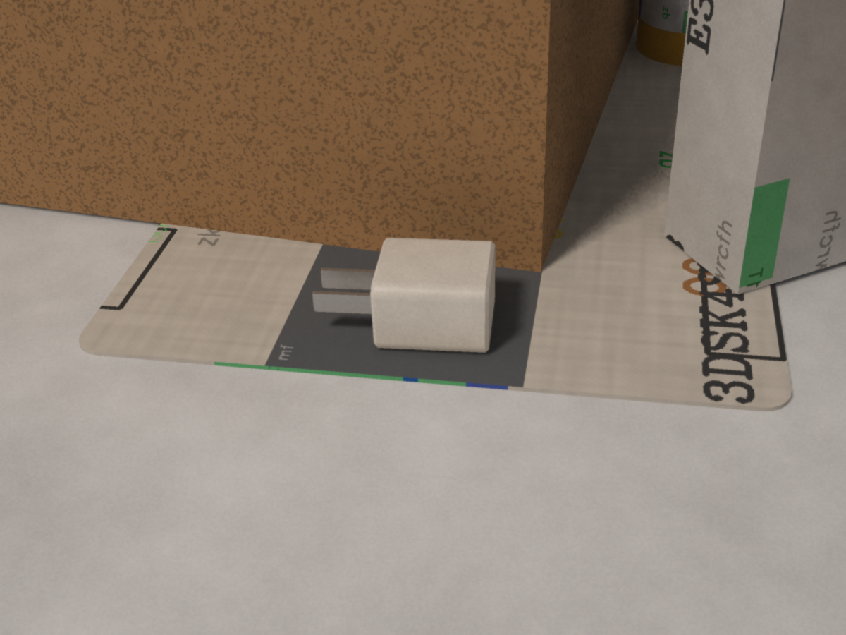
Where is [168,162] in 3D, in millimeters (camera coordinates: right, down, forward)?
(-86, -52, 374)

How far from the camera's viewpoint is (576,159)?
39.9 cm

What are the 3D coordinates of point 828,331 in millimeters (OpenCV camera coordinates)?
(119, 4, 328)

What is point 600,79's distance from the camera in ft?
1.42

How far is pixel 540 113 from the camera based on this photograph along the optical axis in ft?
1.07

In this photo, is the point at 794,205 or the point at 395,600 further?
the point at 794,205

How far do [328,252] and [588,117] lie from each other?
11.6 cm

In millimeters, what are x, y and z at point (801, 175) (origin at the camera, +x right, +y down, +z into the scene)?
(111, -42, 326)

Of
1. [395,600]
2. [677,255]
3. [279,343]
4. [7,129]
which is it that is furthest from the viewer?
[7,129]

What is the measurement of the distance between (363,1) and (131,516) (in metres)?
0.16

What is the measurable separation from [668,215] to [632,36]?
0.19m

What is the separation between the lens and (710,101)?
0.33m

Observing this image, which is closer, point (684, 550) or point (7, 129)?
point (684, 550)

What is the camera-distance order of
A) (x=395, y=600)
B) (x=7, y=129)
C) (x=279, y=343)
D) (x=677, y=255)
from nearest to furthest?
1. (x=395, y=600)
2. (x=279, y=343)
3. (x=677, y=255)
4. (x=7, y=129)

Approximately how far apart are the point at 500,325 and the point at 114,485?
0.12m

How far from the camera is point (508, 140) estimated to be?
33.4cm

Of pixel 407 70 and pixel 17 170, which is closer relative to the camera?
pixel 407 70

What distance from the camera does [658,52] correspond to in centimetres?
49.4

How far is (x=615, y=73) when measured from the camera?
481mm

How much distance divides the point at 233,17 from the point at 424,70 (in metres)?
0.06

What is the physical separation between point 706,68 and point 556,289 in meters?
0.08

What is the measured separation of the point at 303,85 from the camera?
34.3 cm

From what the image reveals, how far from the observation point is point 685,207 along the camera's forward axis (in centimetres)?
35.5
